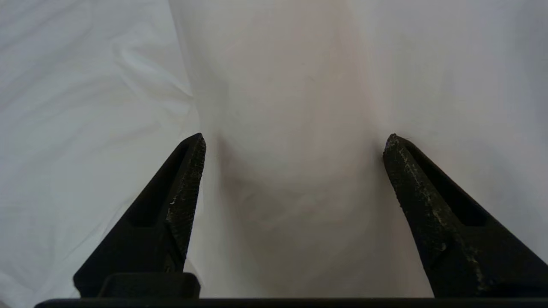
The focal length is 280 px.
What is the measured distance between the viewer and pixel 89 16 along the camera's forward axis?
333 mm

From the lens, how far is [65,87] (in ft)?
0.968

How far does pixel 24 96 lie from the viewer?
30.6cm

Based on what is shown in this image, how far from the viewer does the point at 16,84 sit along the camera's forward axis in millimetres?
316

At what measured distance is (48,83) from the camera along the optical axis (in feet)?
1.001

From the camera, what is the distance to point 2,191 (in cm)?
27.0

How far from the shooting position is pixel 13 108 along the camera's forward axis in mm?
303
